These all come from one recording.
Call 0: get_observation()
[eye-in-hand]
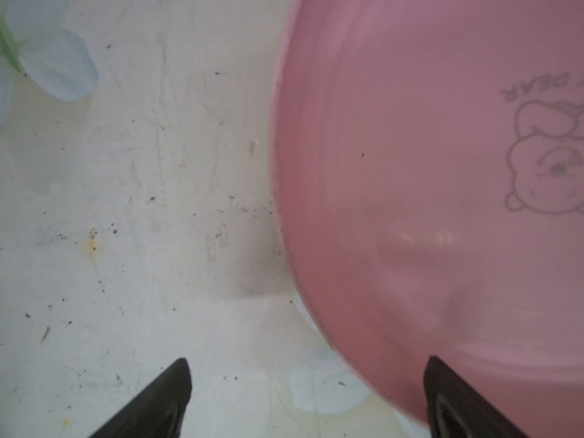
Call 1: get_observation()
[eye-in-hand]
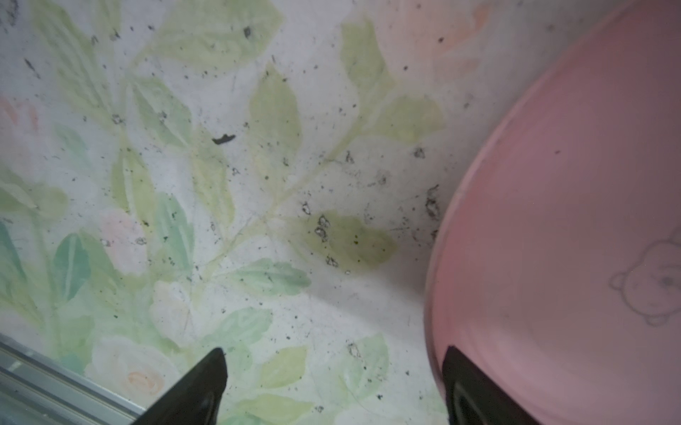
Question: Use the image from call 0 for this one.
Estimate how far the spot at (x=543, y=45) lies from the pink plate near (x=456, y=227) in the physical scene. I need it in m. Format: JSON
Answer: {"estimate_m": 0.069}

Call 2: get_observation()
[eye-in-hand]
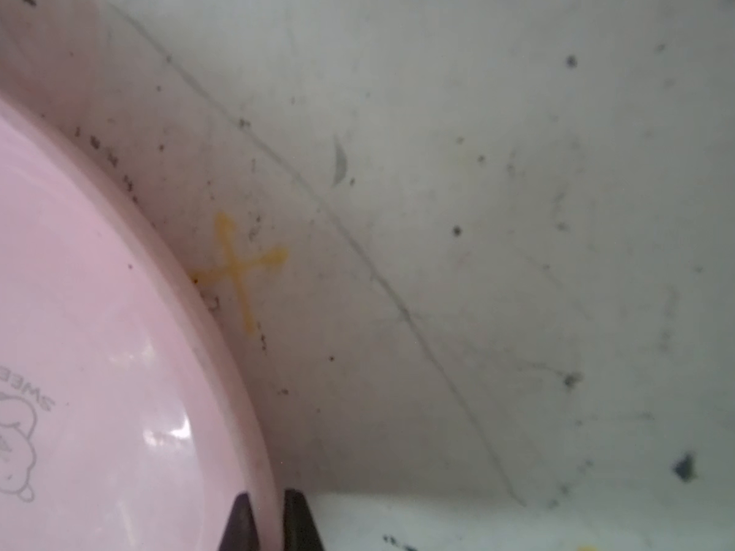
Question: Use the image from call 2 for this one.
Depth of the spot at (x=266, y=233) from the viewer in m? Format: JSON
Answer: {"estimate_m": 0.087}

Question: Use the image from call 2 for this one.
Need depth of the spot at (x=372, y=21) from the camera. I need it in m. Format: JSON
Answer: {"estimate_m": 0.077}

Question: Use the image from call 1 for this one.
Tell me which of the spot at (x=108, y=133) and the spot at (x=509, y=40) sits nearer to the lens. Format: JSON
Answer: {"estimate": "spot at (x=509, y=40)"}

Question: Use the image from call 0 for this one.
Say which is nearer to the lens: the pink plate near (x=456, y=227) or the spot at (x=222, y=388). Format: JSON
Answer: {"estimate": "pink plate near (x=456, y=227)"}

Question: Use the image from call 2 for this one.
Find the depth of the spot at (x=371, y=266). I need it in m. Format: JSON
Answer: {"estimate_m": 0.088}

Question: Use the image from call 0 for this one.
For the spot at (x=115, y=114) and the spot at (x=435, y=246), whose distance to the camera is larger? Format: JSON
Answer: {"estimate": "spot at (x=115, y=114)"}

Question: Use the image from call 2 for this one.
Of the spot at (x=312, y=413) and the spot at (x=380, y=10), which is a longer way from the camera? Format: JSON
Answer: {"estimate": "spot at (x=312, y=413)"}

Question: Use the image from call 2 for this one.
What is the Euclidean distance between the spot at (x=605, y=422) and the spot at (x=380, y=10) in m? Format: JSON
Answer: {"estimate_m": 0.085}

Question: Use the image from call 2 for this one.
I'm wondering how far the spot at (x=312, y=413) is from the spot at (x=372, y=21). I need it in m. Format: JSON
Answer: {"estimate_m": 0.078}

